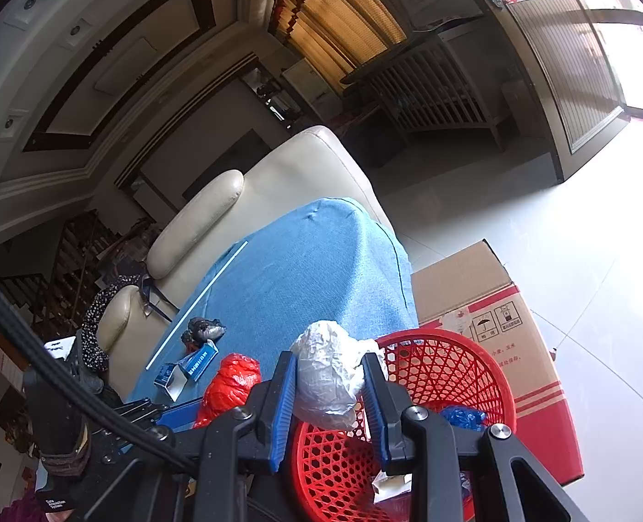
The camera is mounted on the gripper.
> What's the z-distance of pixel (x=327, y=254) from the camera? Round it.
~48 centimetres
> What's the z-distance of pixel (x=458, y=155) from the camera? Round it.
~176 centimetres
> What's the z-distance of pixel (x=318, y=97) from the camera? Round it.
~407 centimetres
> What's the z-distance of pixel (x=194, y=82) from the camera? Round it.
~373 centimetres
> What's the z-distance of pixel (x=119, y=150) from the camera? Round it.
~371 centimetres
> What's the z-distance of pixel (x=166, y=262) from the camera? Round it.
~96 centimetres
